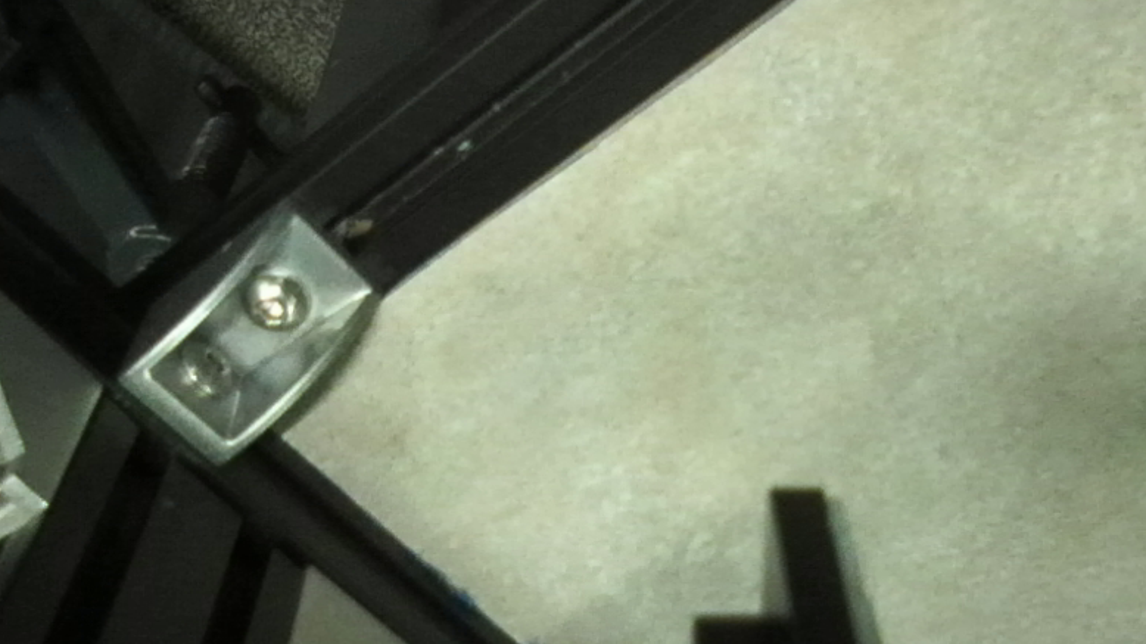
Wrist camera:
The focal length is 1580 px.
> I need the width of the silver bracket at [240, 347].
23 millimetres
> How long is the silver bracket at [240, 347] physically?
34 millimetres
> distance camera the silver bracket at [240, 347]
226 millimetres
